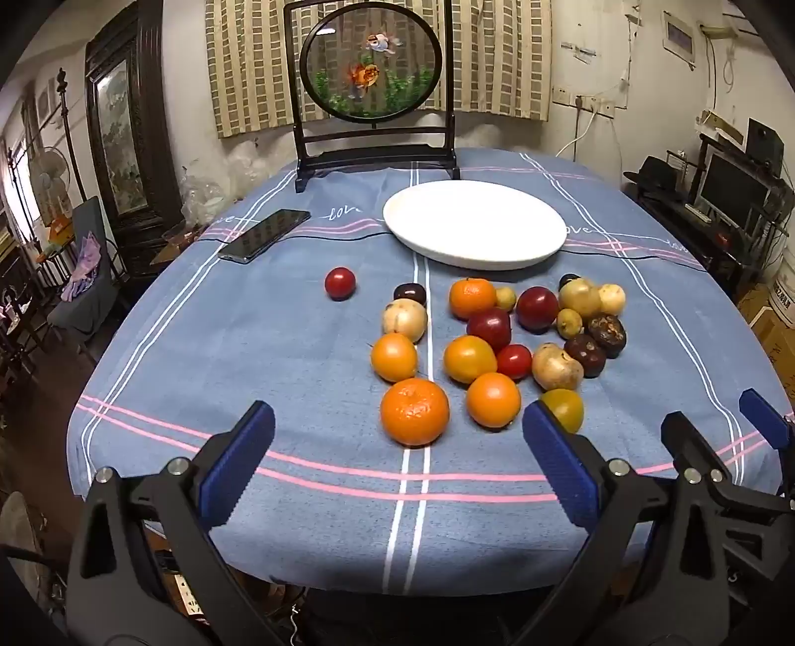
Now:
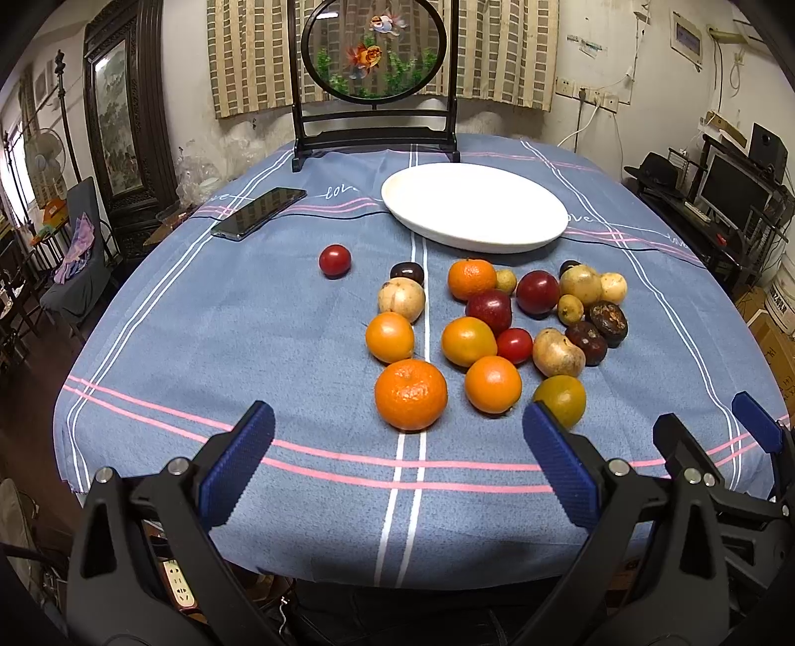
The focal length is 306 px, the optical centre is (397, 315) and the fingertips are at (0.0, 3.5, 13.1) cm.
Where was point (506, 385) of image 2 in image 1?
[506, 400]
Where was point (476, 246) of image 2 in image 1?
[476, 264]
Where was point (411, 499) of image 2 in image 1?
[416, 509]
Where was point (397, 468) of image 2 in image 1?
[402, 481]
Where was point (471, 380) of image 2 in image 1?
[472, 397]
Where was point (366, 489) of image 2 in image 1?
[373, 501]
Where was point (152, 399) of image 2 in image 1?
[167, 418]
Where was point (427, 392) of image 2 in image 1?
[430, 409]
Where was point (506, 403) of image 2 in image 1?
[506, 417]
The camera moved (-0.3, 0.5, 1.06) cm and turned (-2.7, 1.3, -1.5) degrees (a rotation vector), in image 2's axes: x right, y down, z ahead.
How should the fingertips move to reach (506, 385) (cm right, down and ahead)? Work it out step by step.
In image 1: (506, 400)
Lens distortion: too large to triangulate
Depth by eye ≈ 18.1 cm
Right of the camera ≈ 6.9 cm
Down from the camera ≈ 4.4 cm
From the fingertips = (right, down, depth) − fingertips = (6.9, 4.4, 18.1) − (0.0, 3.5, 13.1) = (6.9, 0.9, 5.0) cm
Would closing now pinch that exact spot? no
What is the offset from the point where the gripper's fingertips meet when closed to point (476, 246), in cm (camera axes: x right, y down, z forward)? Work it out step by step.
In image 1: (476, 264)
Lens distortion: small
With the camera's turn undone = (476, 264) rotated by (2.7, -1.3, 1.5) degrees = (471, 251)
Shift in x = 471 − 476 = -5 px, too small to triangulate
Depth by eye ≈ 30.6 cm
Right of the camera ≈ 8.2 cm
Down from the camera ≈ -7.2 cm
From the fingertips = (right, down, depth) − fingertips = (8.2, -7.2, 30.6) − (0.0, 3.5, 13.1) = (8.2, -10.7, 17.5) cm
Would closing now pinch that exact spot? no
